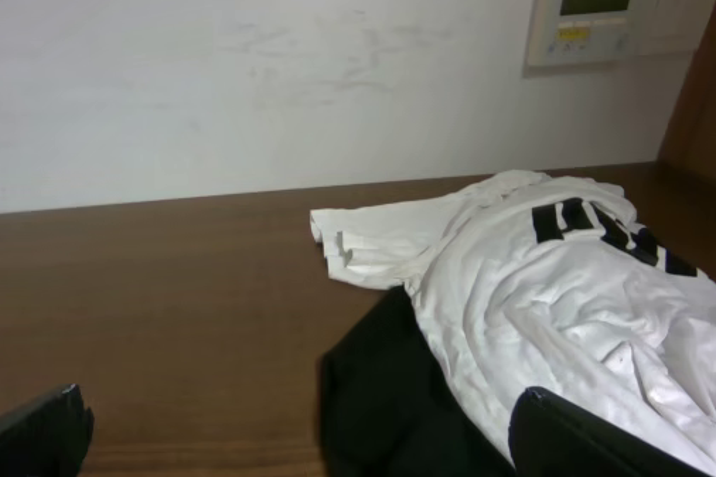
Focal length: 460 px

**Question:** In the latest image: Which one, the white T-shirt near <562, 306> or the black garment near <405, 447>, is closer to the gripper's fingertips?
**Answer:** the black garment

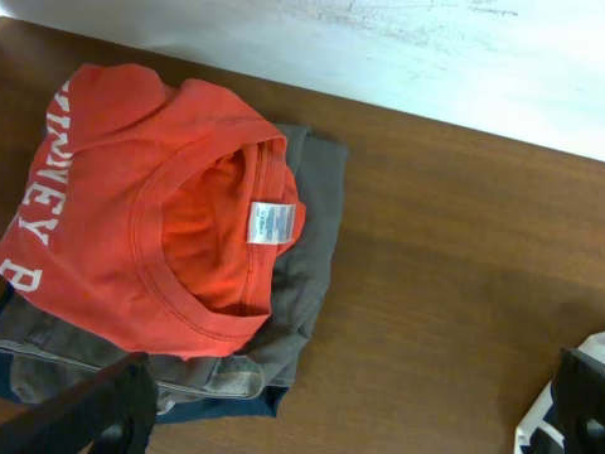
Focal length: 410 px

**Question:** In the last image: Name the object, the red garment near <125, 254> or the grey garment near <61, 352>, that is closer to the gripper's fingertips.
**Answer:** the red garment

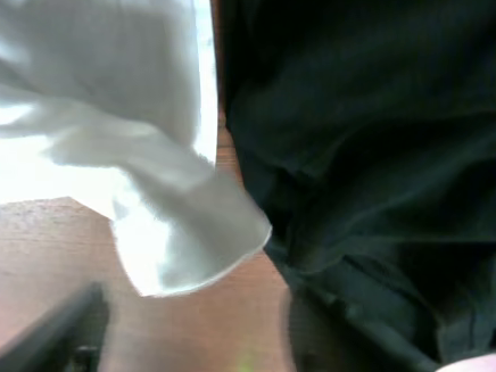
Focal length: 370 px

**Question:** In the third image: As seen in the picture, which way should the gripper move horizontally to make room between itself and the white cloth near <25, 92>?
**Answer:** right

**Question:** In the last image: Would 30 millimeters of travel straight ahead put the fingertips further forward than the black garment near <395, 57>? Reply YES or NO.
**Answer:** NO

